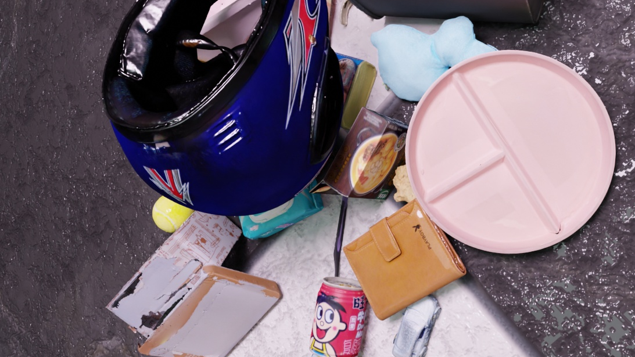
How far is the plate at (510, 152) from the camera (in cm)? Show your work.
Edges: (405, 152), (616, 152)
Actual span ≈ 24.1 cm
Span in pixels = 616 - 405 = 211 px
Focal length ≈ 530 px
Depth = focal length * actual span / span in pixels = 530 * 24.1 / 211 = 60.5 cm
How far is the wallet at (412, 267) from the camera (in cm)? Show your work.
Edges: (359, 282), (445, 234)
Actual span ≈ 12.2 cm
Span in pixels = sqrt((445 - 359)^2 + (282 - 234)^2) = 98 px
Depth = focal length * actual span / span in pixels = 530 * 12.2 / 98 = 66.0 cm
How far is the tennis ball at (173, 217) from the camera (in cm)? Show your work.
Edges: (153, 206), (185, 220)
Actual span ≈ 5.7 cm
Span in pixels = sqrt((185 - 153)^2 + (220 - 206)^2) = 35 px
Depth = focal length * actual span / span in pixels = 530 * 5.7 / 35 = 86.3 cm
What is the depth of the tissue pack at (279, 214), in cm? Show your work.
Edges: (242, 232), (320, 195)
Actual span ≈ 12.5 cm
Span in pixels = sqrt((320 - 242)^2 + (232 - 195)^2) = 86 px
Depth = focal length * actual span / span in pixels = 530 * 12.5 / 86 = 77.0 cm
